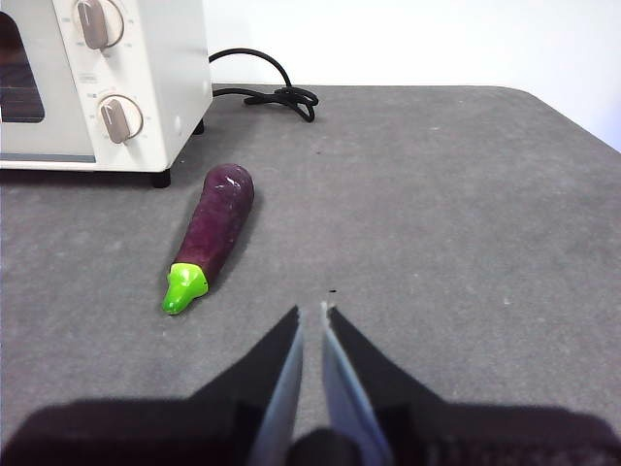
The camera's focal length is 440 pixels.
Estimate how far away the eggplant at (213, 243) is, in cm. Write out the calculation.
True size ≈ 3.4 cm
Edges: (186, 233), (231, 250)
Apparent size = √((231 - 186)² + (250 - 233)²) = 48 px
Distance = focal length · true size / apparent size = 440 · 3.4 / 48 = 31.2 cm
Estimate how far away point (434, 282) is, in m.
0.325
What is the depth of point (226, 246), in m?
0.323
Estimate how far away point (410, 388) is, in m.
0.084
